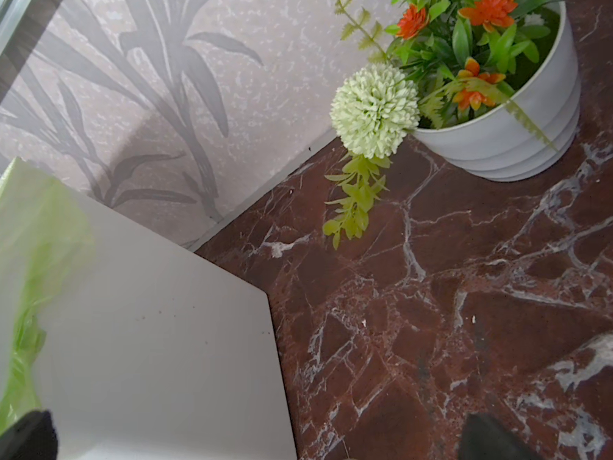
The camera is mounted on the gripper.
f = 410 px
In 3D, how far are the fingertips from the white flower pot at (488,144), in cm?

28 centimetres

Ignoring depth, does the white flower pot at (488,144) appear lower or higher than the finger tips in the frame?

Higher

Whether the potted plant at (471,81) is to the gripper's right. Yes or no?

Yes

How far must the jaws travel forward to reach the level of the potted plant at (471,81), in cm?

20 centimetres

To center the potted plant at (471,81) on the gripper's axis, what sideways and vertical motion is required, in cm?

14 centimetres right / 3 centimetres up

